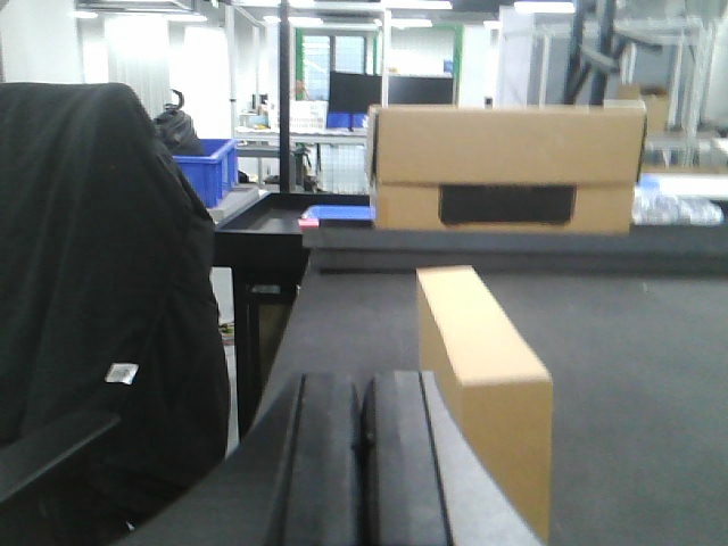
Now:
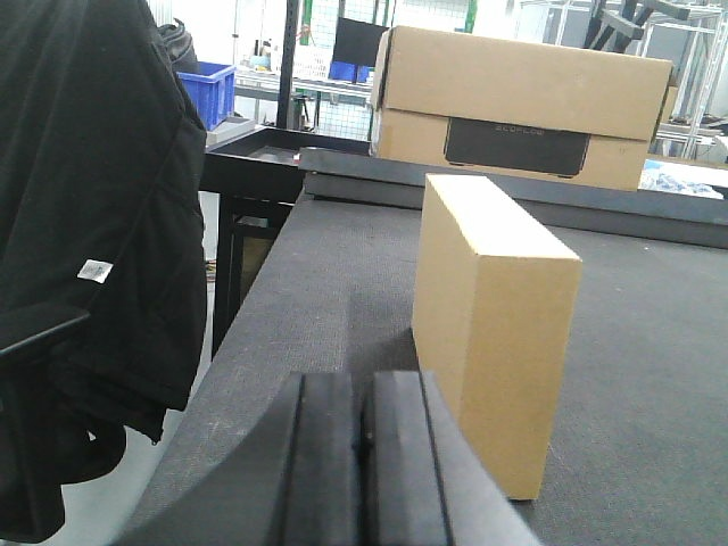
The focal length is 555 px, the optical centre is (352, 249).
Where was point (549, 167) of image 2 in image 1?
[542, 217]
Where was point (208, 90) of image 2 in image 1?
[212, 170]
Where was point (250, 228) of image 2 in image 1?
[264, 295]
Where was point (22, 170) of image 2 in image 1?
[46, 284]
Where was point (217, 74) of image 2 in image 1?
[219, 152]
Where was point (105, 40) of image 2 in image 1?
[113, 157]
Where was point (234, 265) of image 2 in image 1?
[252, 336]
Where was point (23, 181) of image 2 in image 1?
[48, 294]
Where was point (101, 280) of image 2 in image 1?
[128, 381]
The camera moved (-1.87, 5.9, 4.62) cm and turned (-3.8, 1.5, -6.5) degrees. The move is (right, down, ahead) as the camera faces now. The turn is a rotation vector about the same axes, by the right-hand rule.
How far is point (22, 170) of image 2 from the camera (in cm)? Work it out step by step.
Same point in image 1: (46, 284)
Lens distortion: small
Corrected for the turn = (46, 284) rotated by (3.8, -1.5, 6.5) degrees = (27, 211)
Disparity in y = 211 - 170 = 41 px
Pixels from centre = 211 - 249 = -38 px
Depth = (focal length * move down - pixels from centre * move ahead) / disparity = (555 * 5.9 - (-38) * 4.62) / 41 = (3274.5 - (-175.56)) / 41 = 3450.06 / 41 = 84.1 cm
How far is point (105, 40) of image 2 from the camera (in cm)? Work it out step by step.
Same point in image 1: (113, 157)
Lens distortion: small
Corrected for the turn = (113, 157) rotated by (3.8, -1.5, 6.5) degrees = (106, 89)
Disparity in y = 89 - 40 = 49 px
Pixels from centre = 89 - 249 = -160 px
Depth = (focal length * move down - pixels from centre * move ahead) / disparity = (555 * 5.9 - (-160) * 4.62) / 49 = (3274.5 - (-739.2)) / 49 = 4013.7 / 49 = 81.9 cm
